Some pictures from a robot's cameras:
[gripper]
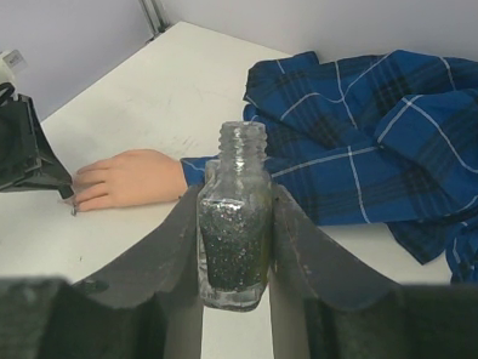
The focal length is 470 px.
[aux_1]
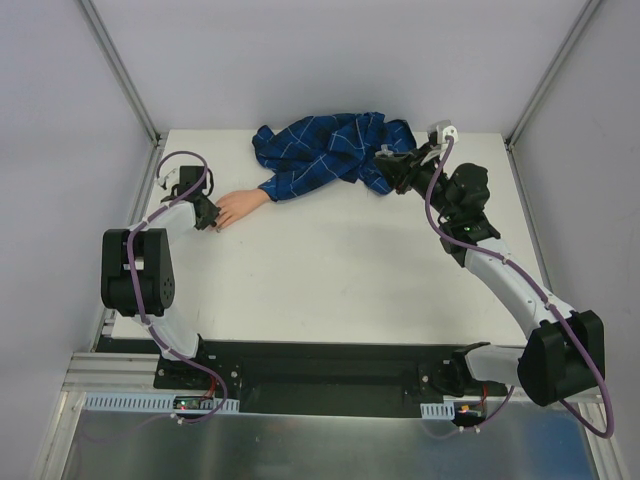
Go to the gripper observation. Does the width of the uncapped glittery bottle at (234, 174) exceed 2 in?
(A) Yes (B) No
(B) No
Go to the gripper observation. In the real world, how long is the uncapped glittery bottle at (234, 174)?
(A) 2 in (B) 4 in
(A) 2 in
